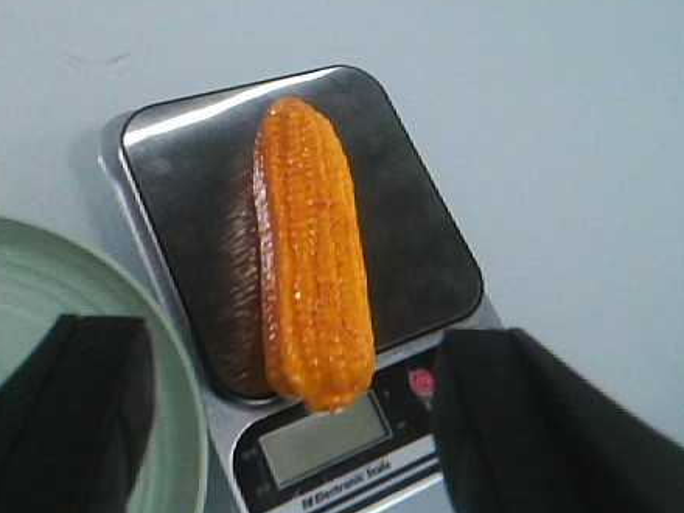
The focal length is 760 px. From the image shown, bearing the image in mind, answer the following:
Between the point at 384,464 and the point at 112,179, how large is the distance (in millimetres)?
168

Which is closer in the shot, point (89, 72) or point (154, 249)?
point (154, 249)

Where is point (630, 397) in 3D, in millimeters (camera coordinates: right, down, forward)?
(146, 70, 404)

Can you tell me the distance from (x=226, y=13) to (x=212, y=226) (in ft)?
0.509

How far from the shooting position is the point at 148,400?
0.362ft

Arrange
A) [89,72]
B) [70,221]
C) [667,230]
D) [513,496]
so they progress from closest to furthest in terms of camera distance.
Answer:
[513,496]
[70,221]
[89,72]
[667,230]

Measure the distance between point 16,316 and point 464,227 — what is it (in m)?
0.226

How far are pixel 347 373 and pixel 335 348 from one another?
10mm

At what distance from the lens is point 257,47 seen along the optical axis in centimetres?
41.2

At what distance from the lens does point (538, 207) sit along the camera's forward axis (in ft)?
1.420

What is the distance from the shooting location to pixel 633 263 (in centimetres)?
43.8

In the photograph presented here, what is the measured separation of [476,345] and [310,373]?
172 mm

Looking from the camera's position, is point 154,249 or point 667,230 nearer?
point 154,249

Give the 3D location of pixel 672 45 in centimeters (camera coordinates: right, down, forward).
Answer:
(22.5, -14.4, 52.5)

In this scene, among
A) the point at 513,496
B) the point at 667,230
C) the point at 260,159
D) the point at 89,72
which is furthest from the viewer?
the point at 667,230

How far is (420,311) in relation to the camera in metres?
0.340

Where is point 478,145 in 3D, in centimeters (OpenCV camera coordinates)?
(7.8, -6.4, 43.6)

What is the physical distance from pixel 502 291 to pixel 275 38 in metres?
0.186

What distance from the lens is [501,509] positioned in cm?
8.6

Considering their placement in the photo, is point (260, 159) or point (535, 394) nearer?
point (535, 394)

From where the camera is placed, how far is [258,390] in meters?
0.303

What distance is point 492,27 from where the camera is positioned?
1.568 ft

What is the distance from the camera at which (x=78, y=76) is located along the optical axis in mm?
370
